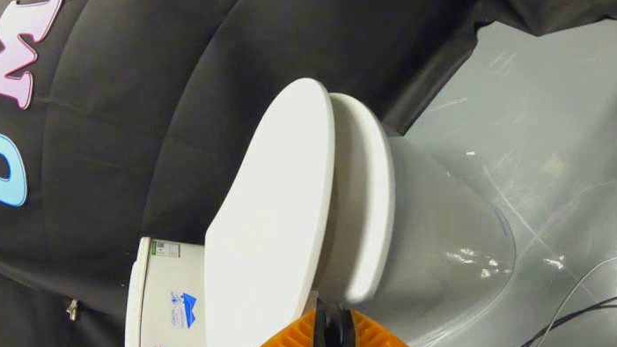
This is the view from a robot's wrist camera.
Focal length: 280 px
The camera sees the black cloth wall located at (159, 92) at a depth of 24.3 in.
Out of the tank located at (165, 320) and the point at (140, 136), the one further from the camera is the point at (140, 136).
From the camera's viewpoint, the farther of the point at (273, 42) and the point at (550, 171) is the point at (273, 42).
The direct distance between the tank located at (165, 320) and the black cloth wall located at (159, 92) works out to 23.2 in.
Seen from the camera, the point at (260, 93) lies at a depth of 28.1 in.
